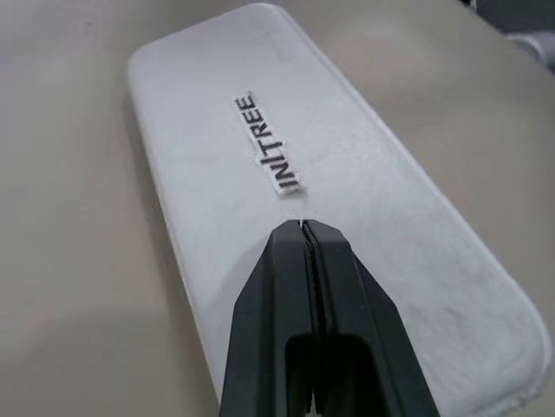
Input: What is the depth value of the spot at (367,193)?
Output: Approximately 10.9 centimeters.
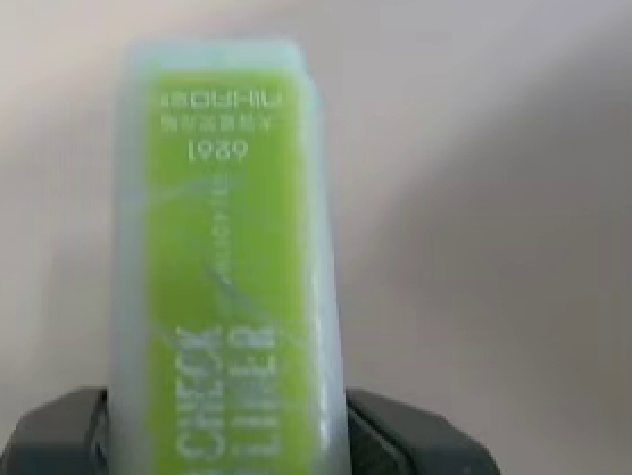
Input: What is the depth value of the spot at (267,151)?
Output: Approximately 10.3 centimeters.
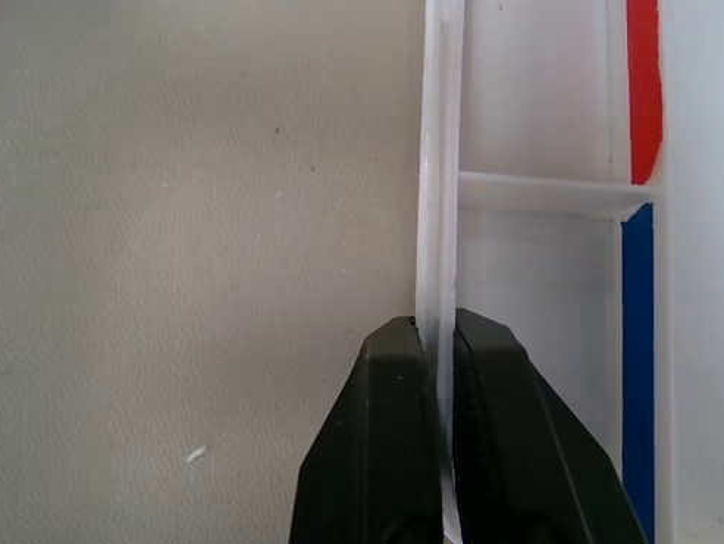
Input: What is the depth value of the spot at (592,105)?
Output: Approximately 11.7 centimeters.
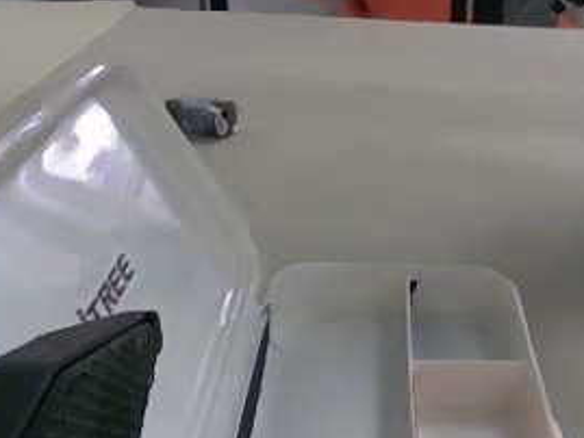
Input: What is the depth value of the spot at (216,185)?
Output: Approximately 29.8 centimeters.
